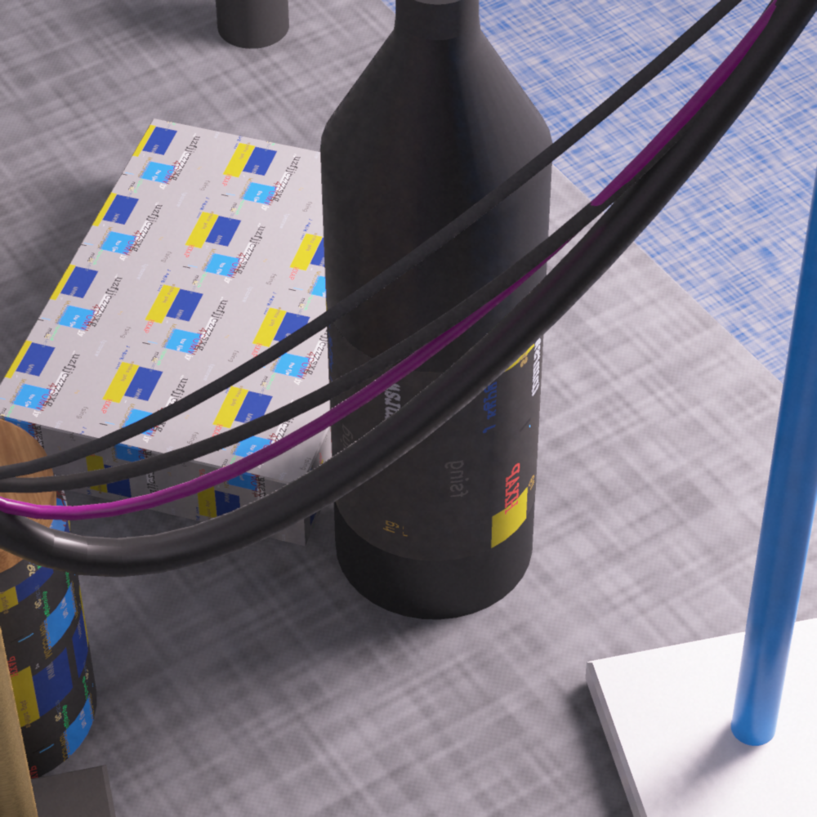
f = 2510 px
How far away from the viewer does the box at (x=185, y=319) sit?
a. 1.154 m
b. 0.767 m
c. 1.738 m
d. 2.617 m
a

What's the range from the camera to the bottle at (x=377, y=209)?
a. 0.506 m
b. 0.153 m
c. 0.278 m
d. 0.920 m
d

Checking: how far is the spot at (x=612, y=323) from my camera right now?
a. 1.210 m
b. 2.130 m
a

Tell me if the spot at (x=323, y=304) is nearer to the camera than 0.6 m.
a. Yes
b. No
b

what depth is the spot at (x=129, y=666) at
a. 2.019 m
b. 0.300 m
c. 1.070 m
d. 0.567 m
c

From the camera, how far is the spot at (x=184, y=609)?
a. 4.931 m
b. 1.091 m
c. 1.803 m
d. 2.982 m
b

